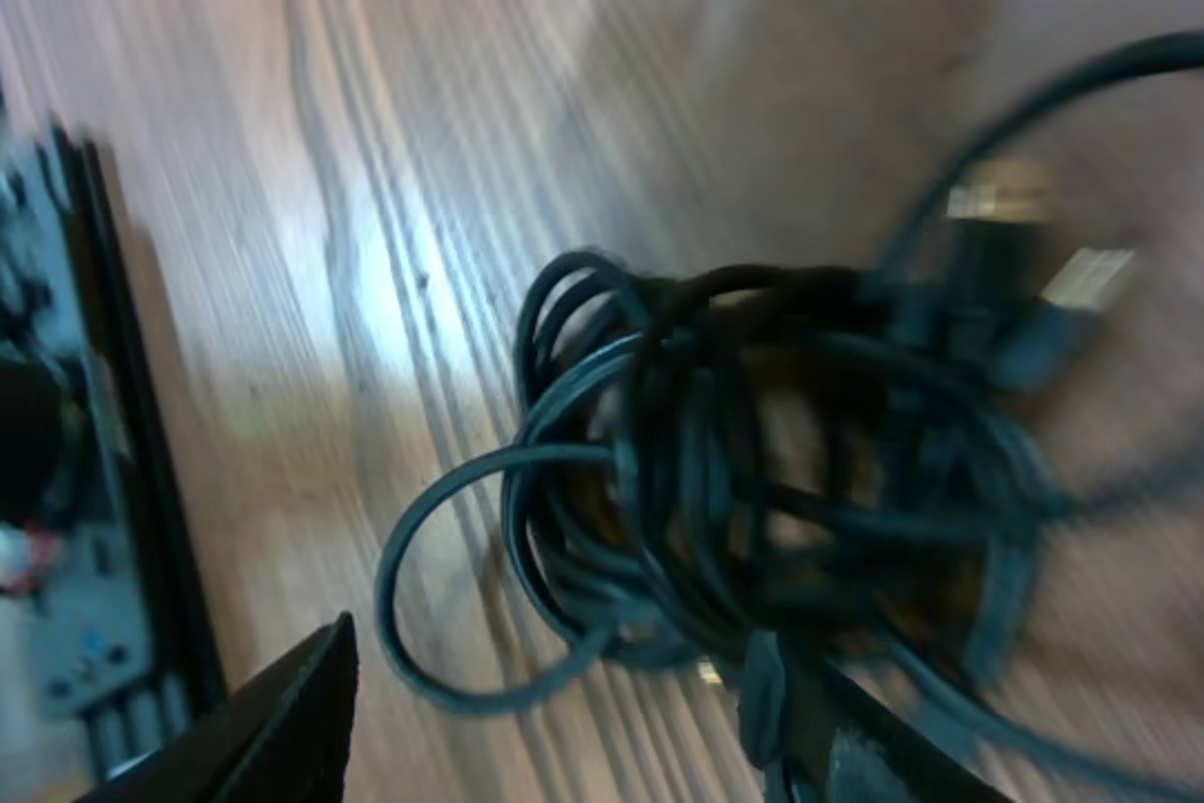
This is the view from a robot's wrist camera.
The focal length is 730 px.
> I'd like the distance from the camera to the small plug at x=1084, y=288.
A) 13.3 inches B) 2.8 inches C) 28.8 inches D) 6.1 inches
D
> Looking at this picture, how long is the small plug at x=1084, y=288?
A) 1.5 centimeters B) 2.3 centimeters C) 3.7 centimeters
C
